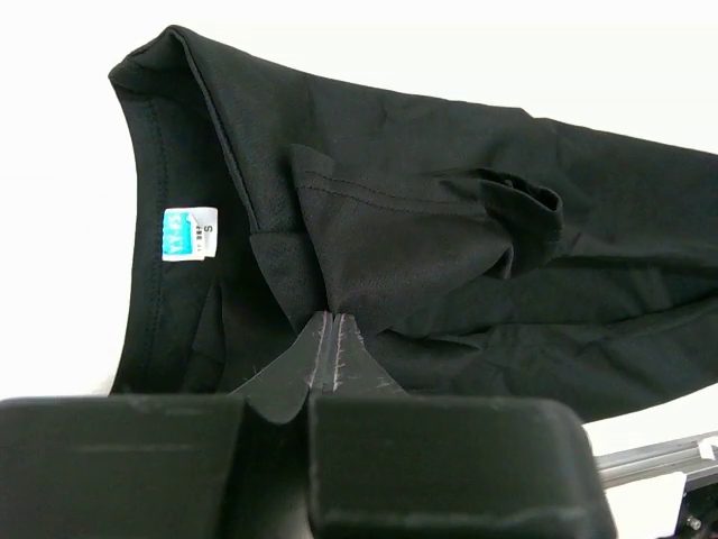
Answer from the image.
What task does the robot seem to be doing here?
Handling or folding a garment

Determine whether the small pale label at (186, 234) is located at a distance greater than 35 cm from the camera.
No.

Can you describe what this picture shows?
A dark two-fingered gripper reaches toward a crumpled black garment with a small blue and white tag, lying on a white surface.

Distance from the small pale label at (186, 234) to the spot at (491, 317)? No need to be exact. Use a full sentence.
A string stretched from the spot at (491, 317) to the small pale label at (186, 234) would measure 20 cm.

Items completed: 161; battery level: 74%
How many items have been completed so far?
So far, 161 items have been completed.

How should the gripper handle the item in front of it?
Pinch a raised fold of the fabric gently and move it slowly so it doesn't snag or bunch up.

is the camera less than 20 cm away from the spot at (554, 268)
No.

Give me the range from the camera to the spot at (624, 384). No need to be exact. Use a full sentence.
The spot at (624, 384) lies at roughly 34 cm from the camera.

